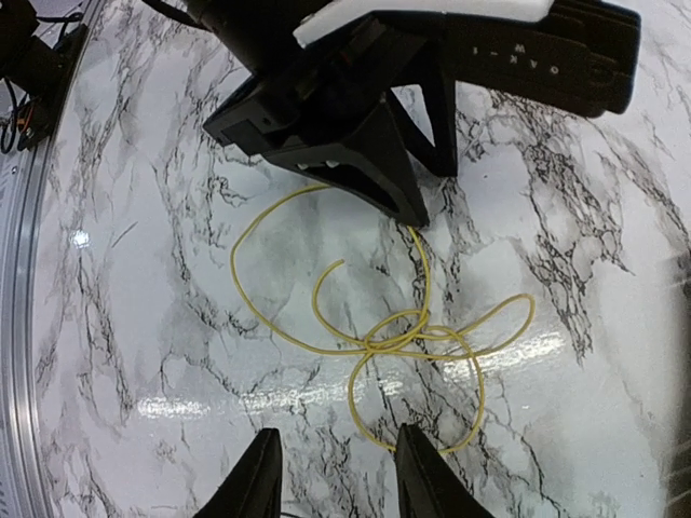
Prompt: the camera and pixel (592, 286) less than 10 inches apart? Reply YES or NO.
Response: YES

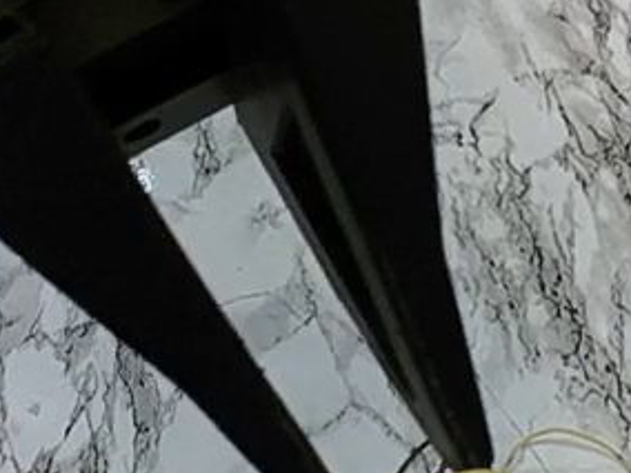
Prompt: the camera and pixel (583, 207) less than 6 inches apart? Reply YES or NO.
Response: NO

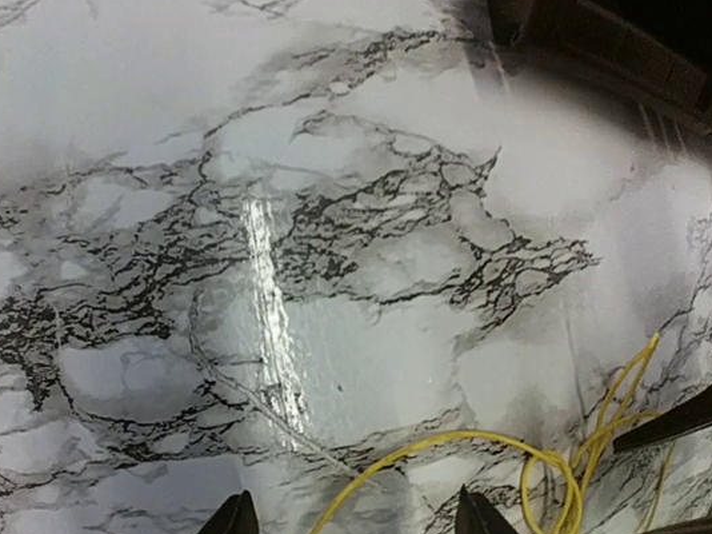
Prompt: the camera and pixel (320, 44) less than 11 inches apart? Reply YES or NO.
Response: YES

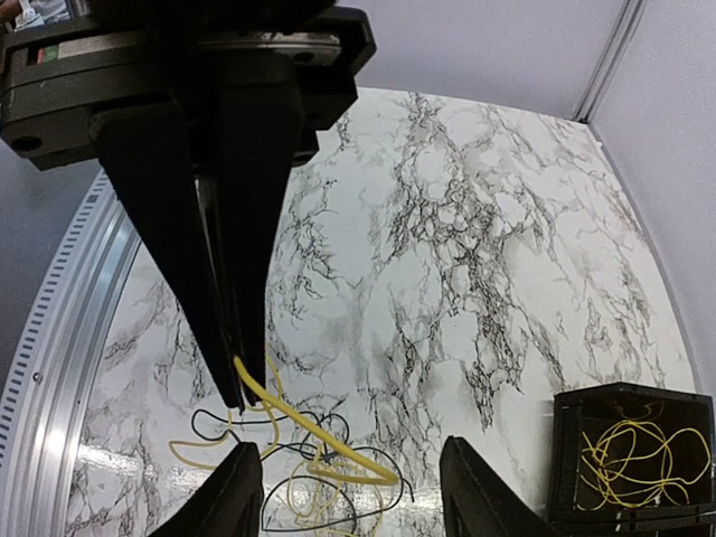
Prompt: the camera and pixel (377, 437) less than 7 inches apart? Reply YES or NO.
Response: NO

